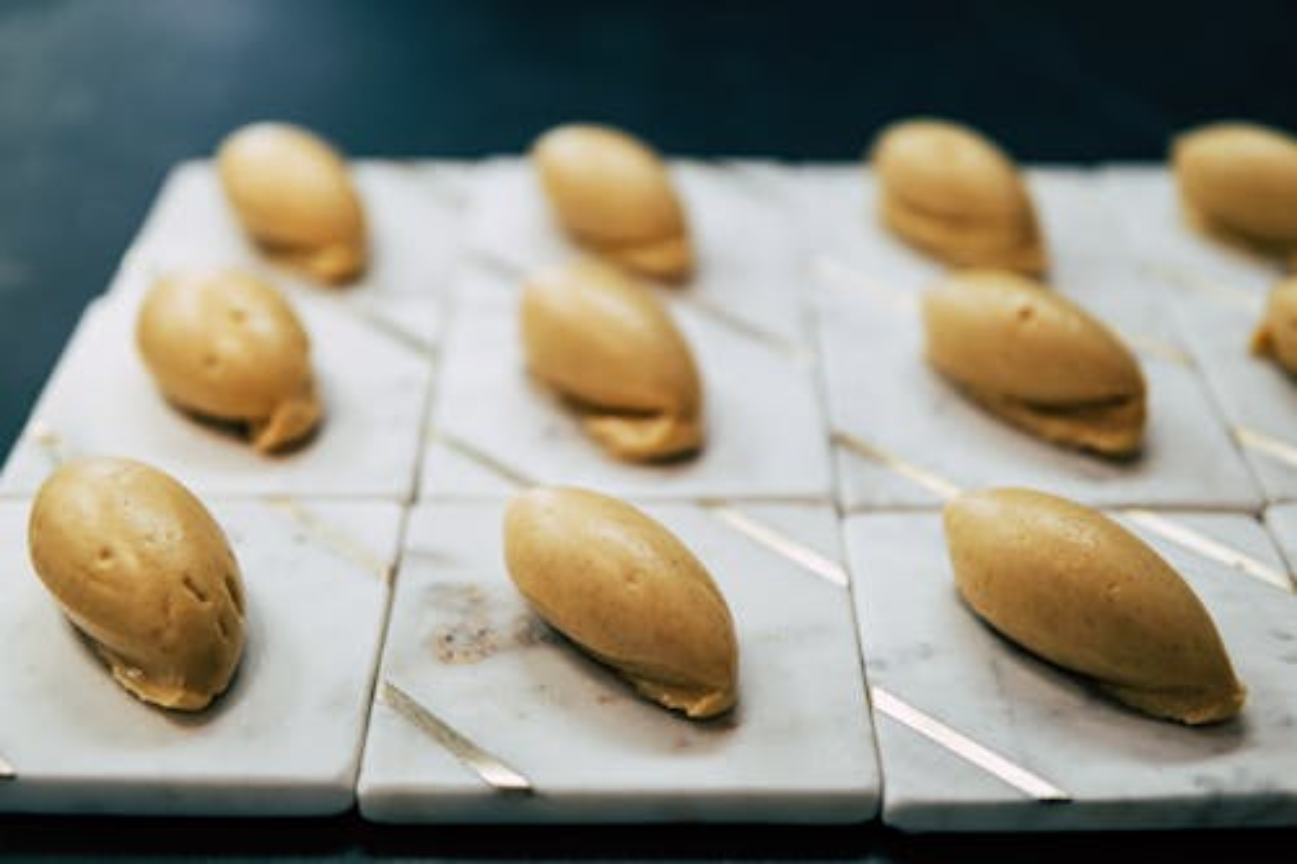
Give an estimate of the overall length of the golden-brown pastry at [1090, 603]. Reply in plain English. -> From one end to the other, the golden-brown pastry at [1090, 603] is roughly 2.8 in.
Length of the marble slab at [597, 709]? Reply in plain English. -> End to end, the marble slab at [597, 709] spans about 3.7 in.
